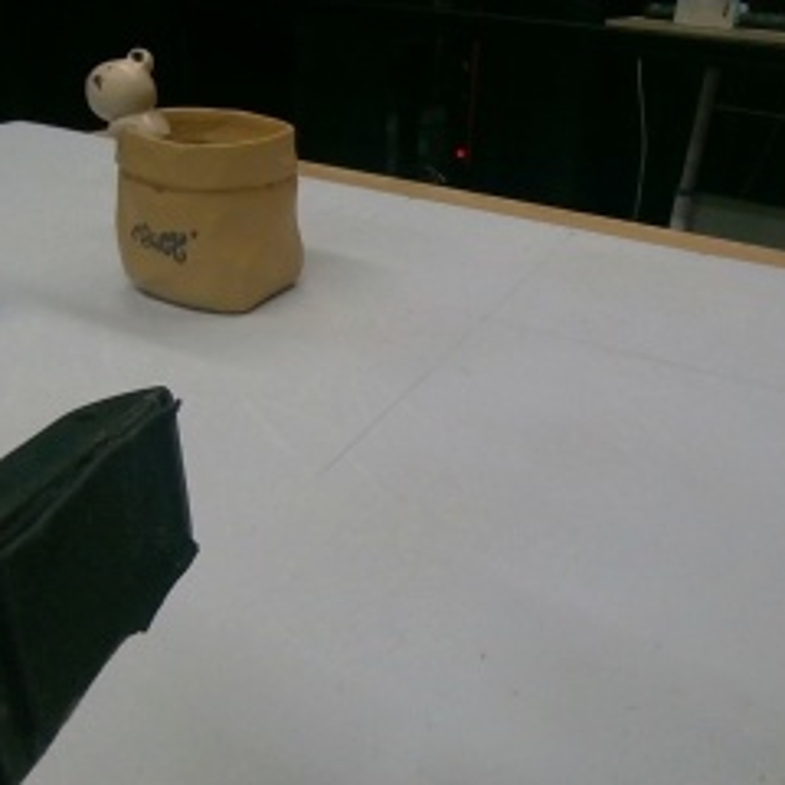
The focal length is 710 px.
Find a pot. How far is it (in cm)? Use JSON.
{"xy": [210, 204], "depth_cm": 30.0}
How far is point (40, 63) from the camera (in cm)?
131.7
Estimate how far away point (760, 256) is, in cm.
48.5
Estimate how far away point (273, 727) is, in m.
0.157
